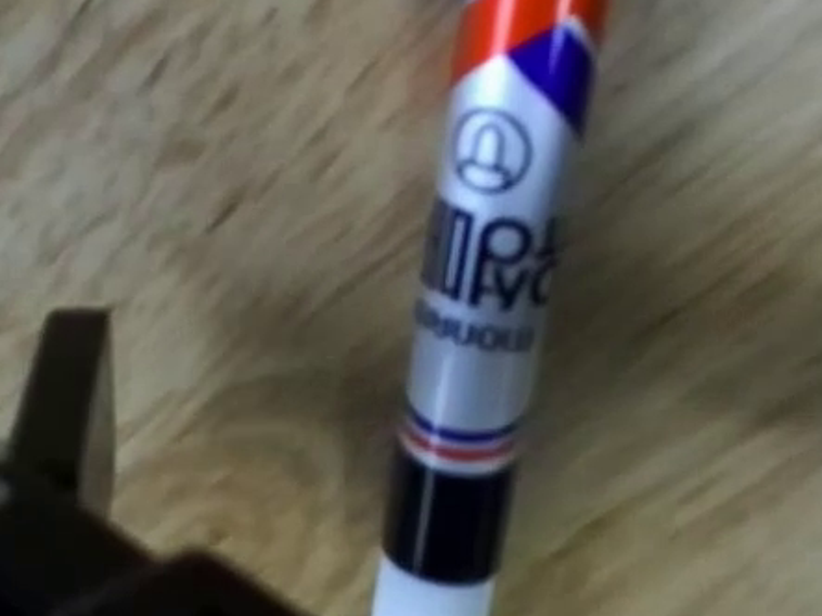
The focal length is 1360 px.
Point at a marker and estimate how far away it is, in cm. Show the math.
Position in the image: (524, 106)
Edge pixels: (453, 80), (584, 107)
Size in pixels = √((584 - 453)² + (107 - 80)²) = 134 px
Real size ≈ 1.4 cm
Depth = focal length × real size / size in pixels = 1360 × 1.4 / 134 = 14.2 cm
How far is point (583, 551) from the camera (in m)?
0.177
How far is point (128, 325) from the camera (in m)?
0.171
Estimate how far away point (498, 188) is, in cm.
14.6
